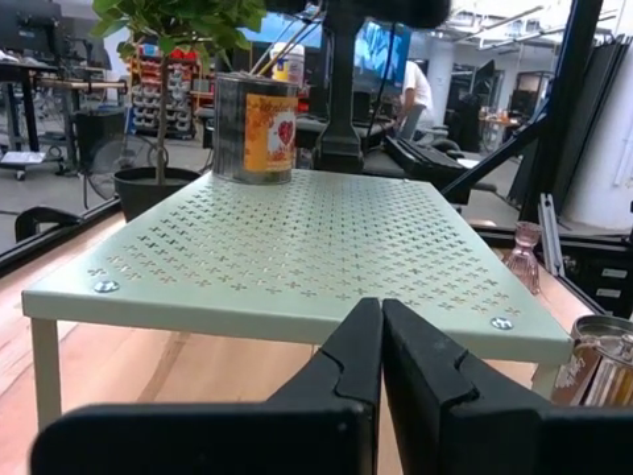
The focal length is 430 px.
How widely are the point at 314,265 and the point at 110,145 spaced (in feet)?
12.523

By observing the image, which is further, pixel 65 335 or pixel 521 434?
pixel 65 335

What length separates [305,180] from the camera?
16.50 inches

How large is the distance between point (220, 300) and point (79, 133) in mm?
3853

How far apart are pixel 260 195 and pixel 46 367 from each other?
0.196m

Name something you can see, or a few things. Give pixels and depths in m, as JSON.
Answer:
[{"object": "orange label", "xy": [255, 126], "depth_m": 0.383}]

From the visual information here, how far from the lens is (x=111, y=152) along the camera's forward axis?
11.780 ft

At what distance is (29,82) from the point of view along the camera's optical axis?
351.3 centimetres

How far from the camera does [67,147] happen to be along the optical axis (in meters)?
3.596

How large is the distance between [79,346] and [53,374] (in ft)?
0.660

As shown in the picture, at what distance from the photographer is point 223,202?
1.048ft

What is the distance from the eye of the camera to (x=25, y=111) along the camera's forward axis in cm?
360.2

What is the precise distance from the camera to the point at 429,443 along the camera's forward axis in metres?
0.066

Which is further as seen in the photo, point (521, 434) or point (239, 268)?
point (239, 268)

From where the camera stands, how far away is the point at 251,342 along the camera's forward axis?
399mm

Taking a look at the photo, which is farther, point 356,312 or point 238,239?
point 238,239

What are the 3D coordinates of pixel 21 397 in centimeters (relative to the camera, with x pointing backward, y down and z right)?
(-31.6, 11.5, -21.0)

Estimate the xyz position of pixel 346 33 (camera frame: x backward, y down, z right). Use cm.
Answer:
(-66.4, -31.8, 4.7)
